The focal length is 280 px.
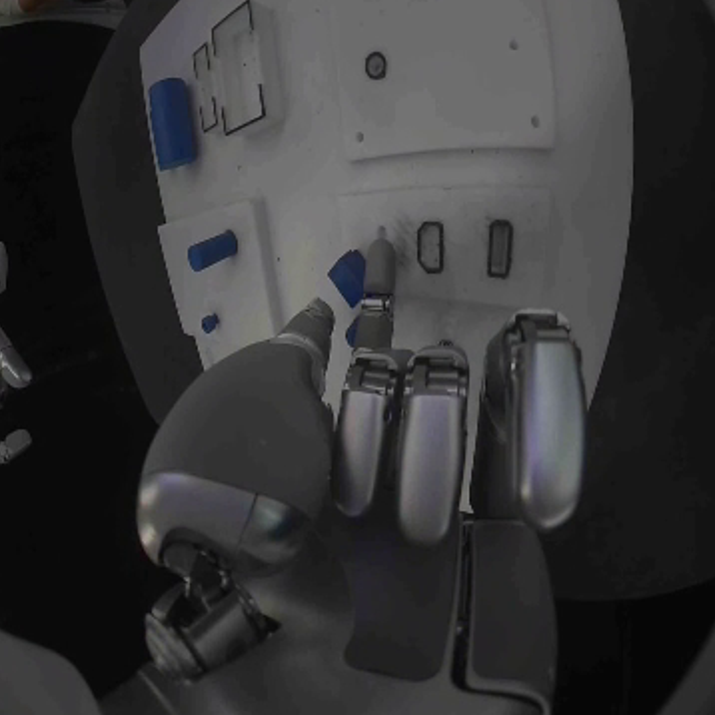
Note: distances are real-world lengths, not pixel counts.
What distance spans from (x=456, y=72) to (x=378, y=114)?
44 mm

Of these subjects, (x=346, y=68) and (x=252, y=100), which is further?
(x=252, y=100)

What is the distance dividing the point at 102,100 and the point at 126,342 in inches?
14.77

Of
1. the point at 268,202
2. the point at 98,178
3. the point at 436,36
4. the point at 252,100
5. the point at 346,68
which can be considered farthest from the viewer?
the point at 98,178

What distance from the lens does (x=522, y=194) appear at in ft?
0.36

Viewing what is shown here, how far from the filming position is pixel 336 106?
12.9 cm

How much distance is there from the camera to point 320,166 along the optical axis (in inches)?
5.87

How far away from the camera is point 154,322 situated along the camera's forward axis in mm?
331

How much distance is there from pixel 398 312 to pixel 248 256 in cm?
11.5

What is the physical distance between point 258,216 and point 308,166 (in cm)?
4.9

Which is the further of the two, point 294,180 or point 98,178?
point 98,178

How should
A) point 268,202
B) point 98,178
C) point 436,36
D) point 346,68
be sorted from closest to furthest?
point 436,36
point 346,68
point 268,202
point 98,178

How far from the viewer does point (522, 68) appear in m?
0.09

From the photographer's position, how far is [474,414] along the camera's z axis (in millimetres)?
168

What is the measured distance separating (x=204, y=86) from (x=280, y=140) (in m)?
0.08

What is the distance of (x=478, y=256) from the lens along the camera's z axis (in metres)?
0.13

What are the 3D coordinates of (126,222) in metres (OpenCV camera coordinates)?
(-0.320, -0.146, 0.272)

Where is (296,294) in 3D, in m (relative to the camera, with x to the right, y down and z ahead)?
(-0.045, -0.037, 0.197)

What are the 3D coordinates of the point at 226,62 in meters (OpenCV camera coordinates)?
(-0.083, -0.158, 0.124)

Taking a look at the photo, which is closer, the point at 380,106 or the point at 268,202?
the point at 380,106

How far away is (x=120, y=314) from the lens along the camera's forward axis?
395mm

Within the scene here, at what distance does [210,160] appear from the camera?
0.18 meters

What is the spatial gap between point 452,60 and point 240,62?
0.14 meters
